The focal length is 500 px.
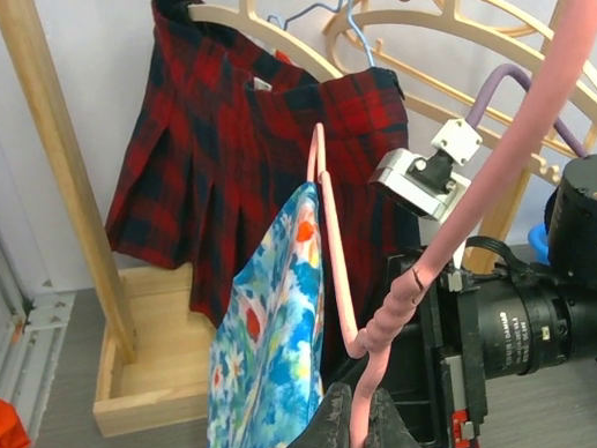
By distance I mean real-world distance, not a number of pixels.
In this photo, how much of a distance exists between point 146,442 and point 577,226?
1.709ft

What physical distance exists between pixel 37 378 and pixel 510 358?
1.897ft

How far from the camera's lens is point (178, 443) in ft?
1.90

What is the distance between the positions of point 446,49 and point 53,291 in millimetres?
609

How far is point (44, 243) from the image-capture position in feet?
2.27

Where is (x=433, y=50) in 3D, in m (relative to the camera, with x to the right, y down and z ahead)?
(0.165, -0.209, 0.598)

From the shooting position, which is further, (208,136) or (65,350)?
(65,350)

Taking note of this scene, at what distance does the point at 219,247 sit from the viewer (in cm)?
53.3

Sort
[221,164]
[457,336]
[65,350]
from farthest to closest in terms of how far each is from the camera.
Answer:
[65,350], [221,164], [457,336]

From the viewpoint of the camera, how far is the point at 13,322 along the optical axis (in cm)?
68.0

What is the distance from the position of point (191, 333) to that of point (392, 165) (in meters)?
0.46

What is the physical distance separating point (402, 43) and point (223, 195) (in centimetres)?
28.6

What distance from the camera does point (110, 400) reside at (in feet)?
1.84

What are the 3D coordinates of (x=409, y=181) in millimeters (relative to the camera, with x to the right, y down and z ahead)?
(57, -19, 252)

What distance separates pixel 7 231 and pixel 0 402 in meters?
0.21

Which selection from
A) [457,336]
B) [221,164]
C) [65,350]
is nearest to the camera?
[457,336]

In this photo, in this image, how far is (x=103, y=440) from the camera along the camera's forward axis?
23.11 inches

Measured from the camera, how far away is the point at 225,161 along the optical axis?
0.46 m

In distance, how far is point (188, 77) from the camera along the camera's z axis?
466 mm

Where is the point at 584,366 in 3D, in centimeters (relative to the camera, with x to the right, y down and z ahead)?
(38.0, 19.2, 62.5)

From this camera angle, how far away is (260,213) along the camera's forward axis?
451 mm

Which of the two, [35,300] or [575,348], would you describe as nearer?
[575,348]
